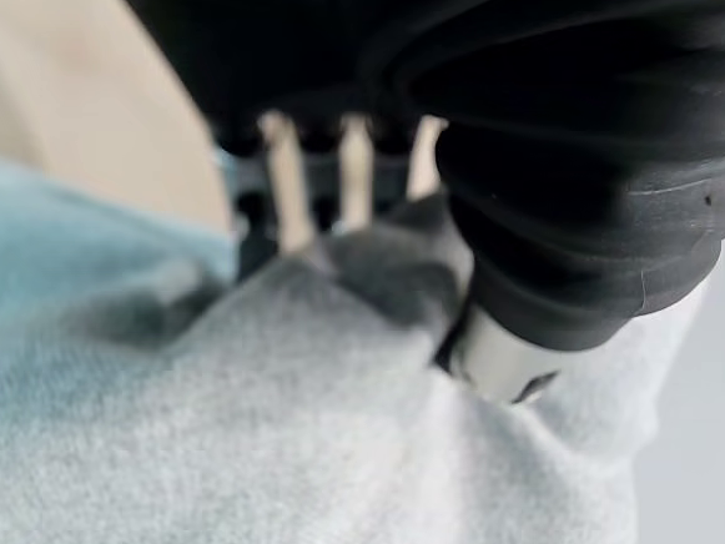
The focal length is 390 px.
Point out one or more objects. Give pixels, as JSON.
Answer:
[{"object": "grey fabric", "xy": [276, 446]}]

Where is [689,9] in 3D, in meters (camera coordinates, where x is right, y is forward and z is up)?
(0.033, 0.040, 0.027)

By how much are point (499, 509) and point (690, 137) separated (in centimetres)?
7.9

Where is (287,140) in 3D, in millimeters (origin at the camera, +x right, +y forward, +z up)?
(-25, 132, 43)

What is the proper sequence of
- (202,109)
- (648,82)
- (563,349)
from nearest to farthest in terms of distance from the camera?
(648,82)
(563,349)
(202,109)

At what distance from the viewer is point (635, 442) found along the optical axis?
9.2 cm

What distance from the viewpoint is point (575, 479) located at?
0.087 m

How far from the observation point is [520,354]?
0.069 metres

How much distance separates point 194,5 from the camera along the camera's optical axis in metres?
0.068

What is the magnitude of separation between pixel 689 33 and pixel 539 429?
0.078 meters

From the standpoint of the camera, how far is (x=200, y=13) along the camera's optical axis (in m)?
0.069

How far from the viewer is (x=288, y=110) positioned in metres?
0.093

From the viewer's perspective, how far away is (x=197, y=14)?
0.069 meters

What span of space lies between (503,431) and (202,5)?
0.337 ft

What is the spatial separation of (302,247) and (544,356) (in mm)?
52

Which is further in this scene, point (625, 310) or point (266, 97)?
point (266, 97)

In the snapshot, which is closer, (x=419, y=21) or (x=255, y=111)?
(x=419, y=21)

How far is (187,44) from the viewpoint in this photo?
0.250 feet
